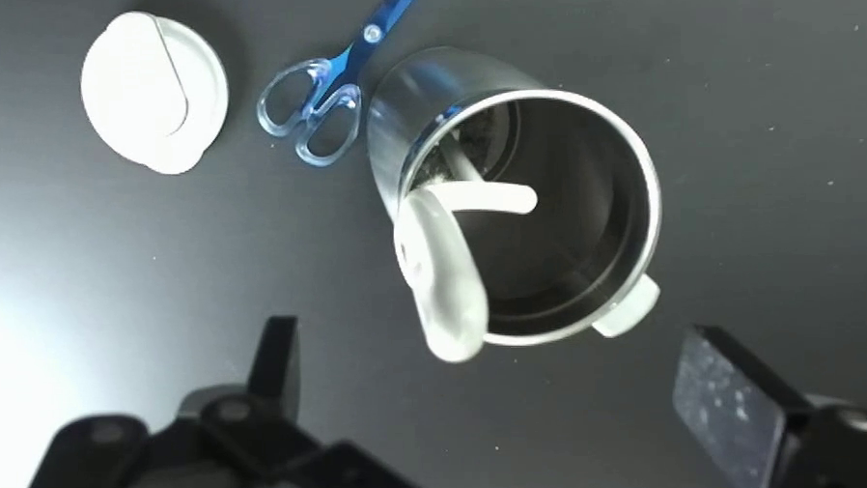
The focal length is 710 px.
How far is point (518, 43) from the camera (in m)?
0.431
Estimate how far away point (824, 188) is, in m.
0.461
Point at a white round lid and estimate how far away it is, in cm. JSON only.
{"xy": [152, 68], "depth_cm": 42.1}
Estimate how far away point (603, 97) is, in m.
0.442
